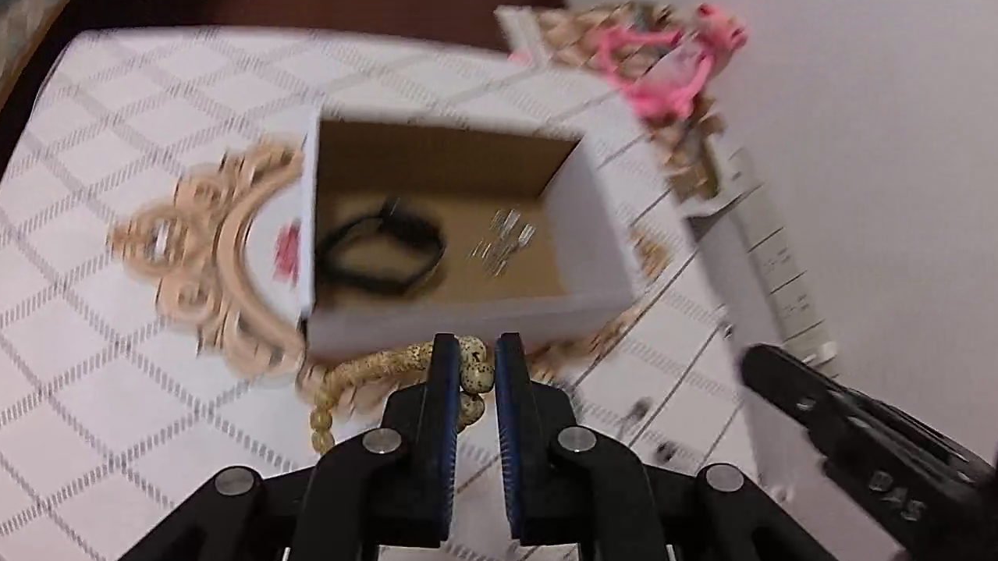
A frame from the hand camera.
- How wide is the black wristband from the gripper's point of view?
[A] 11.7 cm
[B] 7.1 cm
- [B]
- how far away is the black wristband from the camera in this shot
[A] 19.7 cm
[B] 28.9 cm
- [B]
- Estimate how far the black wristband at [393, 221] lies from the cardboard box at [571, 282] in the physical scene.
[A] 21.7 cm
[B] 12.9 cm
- [B]
